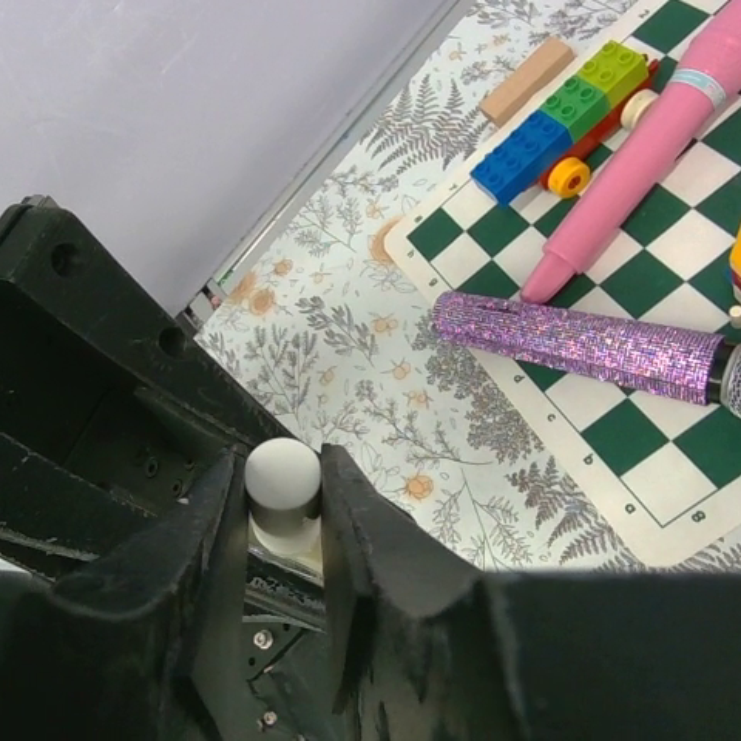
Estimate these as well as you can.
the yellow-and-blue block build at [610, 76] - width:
0.035 m
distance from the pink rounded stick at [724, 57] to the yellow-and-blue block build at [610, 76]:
0.065 m
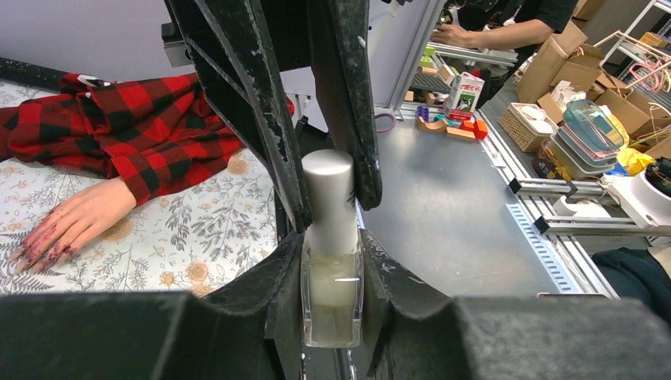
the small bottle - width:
0.019 m
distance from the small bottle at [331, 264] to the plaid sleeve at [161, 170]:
0.499 m
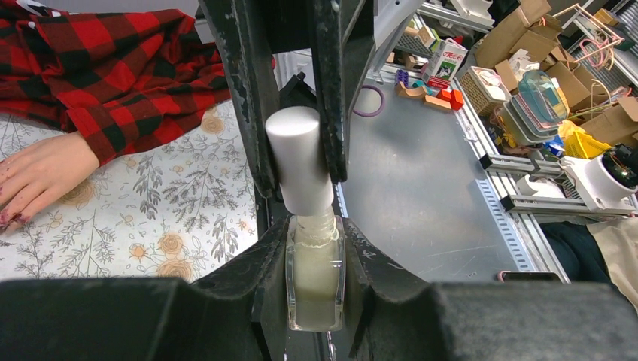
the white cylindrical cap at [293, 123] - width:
0.014 m
